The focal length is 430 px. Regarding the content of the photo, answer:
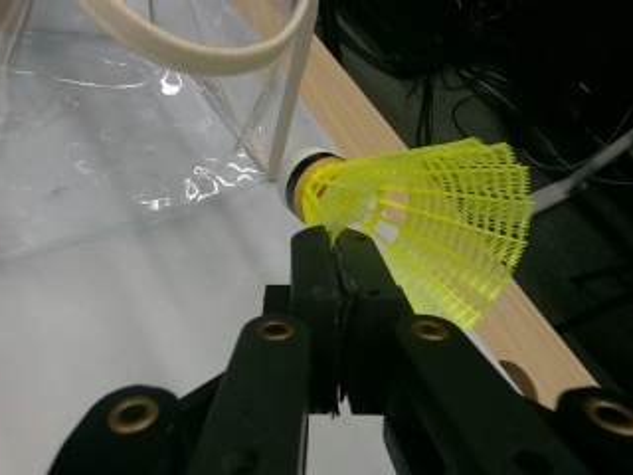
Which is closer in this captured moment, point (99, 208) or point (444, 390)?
point (444, 390)

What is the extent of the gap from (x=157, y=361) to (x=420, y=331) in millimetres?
224

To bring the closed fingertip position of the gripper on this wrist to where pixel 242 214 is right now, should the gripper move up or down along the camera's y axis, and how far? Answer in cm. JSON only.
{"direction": "up", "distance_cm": 2.4}

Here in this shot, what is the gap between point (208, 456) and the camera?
0.156ft

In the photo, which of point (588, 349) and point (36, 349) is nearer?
point (36, 349)

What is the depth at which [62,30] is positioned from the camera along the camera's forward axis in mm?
361

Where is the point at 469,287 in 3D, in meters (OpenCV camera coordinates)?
(0.048, 0.016, 0.138)

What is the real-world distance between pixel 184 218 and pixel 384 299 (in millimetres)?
259

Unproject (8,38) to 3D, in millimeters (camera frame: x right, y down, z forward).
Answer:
(-134, -86, 178)

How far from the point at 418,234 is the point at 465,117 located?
1569 millimetres

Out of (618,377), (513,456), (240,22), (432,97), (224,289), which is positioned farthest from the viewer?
(432,97)

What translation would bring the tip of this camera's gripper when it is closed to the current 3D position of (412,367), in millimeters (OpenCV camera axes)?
(12, 13, -47)

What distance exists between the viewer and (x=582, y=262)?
4.517 feet

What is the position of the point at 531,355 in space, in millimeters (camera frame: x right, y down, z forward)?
(180, 99, 371)

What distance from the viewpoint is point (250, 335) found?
7.0 cm

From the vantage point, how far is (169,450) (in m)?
0.05

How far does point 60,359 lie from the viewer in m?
0.24

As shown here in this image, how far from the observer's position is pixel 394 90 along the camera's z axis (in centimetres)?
154.0

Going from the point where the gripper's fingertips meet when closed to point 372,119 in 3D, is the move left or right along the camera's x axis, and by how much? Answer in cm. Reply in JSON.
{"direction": "right", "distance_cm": 5.7}

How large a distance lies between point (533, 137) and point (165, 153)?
5.238ft

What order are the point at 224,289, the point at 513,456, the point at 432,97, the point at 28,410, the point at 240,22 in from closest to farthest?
the point at 513,456
the point at 28,410
the point at 224,289
the point at 240,22
the point at 432,97

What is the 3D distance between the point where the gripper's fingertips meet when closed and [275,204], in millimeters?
235

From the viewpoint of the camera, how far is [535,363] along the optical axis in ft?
1.21

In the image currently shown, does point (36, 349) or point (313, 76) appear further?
point (313, 76)

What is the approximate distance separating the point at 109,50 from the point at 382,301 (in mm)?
392

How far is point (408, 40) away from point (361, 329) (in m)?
1.66

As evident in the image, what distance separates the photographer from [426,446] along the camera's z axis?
6.6 centimetres
